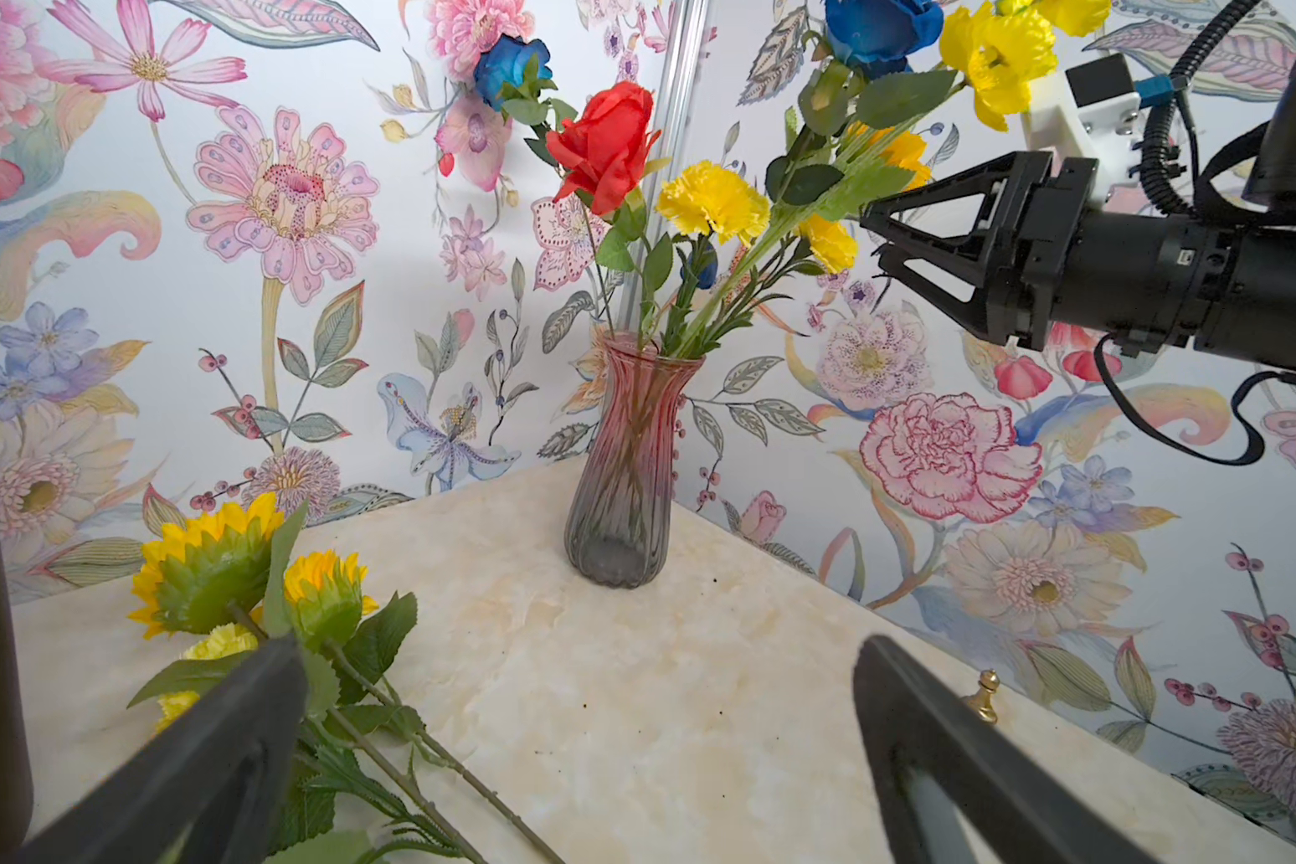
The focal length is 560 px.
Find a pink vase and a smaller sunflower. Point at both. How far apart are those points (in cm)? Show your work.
Pink vase: pixel (619, 520), depth: about 52.1 cm
Smaller sunflower: pixel (206, 568), depth: about 32.4 cm
Gap in the image plane: about 25.2 cm
Depth gap = 52.1 - 32.4 = 19.7 cm
Total distance = sqrt(gap in the image plane^2 + depth gap^2) = sqrt(25.2^2 + 19.7^2) = 32.0 cm
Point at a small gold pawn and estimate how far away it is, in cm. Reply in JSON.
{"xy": [987, 687], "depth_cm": 45.0}
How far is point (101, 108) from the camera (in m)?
0.379
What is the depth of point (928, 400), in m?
0.607
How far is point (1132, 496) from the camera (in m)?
0.504
